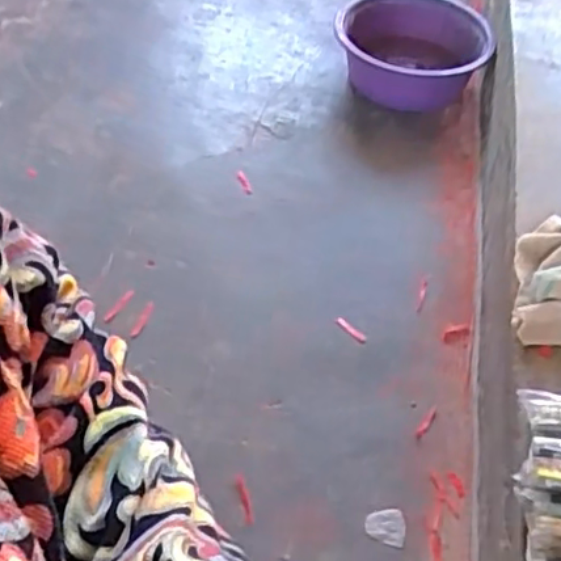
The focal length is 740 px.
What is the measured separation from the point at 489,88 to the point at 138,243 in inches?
25.32

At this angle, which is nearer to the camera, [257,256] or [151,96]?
[257,256]

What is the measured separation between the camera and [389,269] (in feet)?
3.50

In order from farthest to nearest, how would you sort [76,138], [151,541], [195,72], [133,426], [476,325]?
[195,72] → [76,138] → [476,325] → [133,426] → [151,541]

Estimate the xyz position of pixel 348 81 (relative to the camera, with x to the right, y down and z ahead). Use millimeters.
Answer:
(123, -362, 1338)

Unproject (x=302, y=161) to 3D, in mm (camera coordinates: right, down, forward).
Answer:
(37, -201, 1249)

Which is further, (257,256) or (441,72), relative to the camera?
(441,72)

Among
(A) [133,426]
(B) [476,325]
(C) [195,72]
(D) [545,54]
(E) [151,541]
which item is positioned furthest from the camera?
(C) [195,72]

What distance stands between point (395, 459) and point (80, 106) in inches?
32.73

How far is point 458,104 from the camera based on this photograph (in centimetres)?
130.1

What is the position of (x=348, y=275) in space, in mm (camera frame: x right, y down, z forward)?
(97, -7, 1061)

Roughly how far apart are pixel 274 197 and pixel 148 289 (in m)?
0.26

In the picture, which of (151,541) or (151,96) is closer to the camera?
(151,541)

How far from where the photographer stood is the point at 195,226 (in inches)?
44.96

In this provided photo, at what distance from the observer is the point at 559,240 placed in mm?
840

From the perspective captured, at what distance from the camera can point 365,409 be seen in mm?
942

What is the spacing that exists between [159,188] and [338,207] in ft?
0.95

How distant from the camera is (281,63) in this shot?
1.44m

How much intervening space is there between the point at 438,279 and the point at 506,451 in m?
0.37

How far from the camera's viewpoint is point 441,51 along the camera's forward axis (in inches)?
54.75

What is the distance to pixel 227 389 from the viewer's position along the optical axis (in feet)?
3.13

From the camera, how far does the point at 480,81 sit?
1.27 meters

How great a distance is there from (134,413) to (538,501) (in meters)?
0.46
